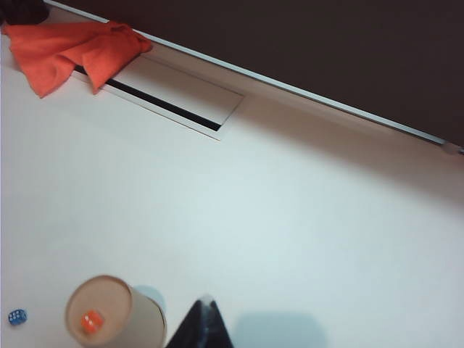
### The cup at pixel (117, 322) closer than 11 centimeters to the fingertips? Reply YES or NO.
NO

